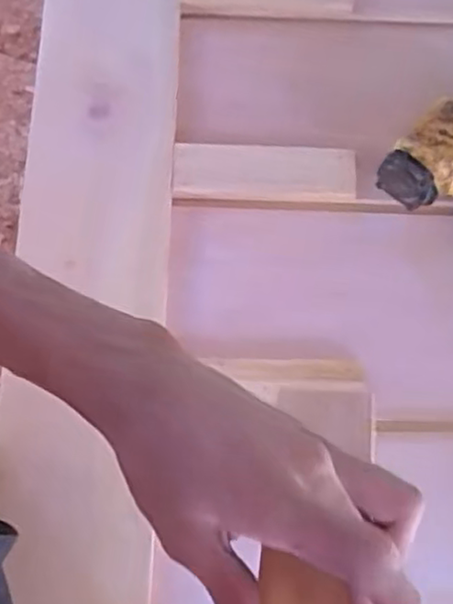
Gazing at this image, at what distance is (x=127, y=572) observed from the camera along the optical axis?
22.06 inches

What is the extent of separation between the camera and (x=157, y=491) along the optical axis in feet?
0.923

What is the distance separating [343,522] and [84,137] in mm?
541

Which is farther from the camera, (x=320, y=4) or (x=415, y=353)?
(x=320, y=4)

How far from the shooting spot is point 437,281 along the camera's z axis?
24.50 inches

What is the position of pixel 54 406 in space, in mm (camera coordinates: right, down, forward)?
(-147, 93, 592)

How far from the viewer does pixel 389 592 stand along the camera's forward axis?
0.708 ft

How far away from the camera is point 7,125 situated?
1615 mm

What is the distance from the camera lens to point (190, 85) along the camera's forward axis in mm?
722

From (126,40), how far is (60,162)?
0.558ft

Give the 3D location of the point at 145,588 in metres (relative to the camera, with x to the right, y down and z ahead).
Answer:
(-0.068, 0.244, 0.554)

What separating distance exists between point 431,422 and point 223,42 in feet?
1.472

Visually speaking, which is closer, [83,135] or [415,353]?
[415,353]

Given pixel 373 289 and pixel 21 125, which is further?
pixel 21 125

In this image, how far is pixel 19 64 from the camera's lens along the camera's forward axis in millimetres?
1666

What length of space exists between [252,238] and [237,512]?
433mm

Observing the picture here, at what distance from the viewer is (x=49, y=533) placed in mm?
582

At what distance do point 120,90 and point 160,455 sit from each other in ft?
1.715

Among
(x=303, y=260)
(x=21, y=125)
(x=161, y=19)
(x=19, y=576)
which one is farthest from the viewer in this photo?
(x=21, y=125)

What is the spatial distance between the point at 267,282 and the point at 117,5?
35.2cm

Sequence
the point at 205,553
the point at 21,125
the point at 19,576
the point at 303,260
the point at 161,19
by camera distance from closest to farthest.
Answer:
the point at 205,553, the point at 19,576, the point at 303,260, the point at 161,19, the point at 21,125

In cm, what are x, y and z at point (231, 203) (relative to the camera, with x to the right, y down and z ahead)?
(0.7, -9.3, 66.8)

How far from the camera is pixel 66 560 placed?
22.59 inches
